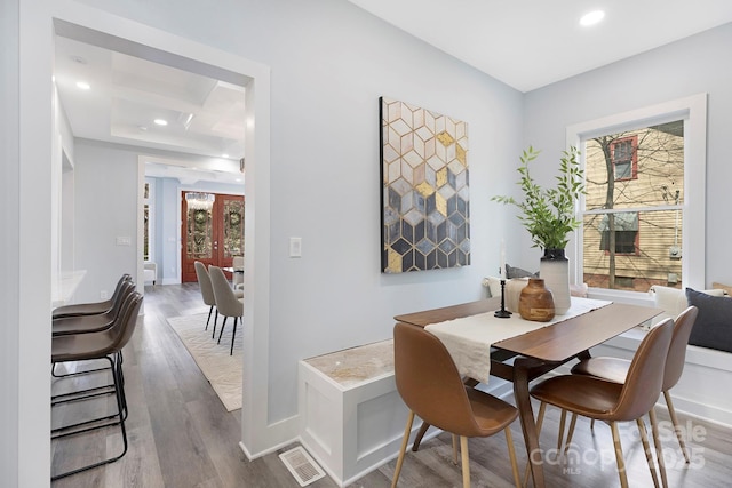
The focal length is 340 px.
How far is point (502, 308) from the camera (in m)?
1.899
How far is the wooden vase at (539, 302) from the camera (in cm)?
176.9
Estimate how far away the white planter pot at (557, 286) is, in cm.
192.3
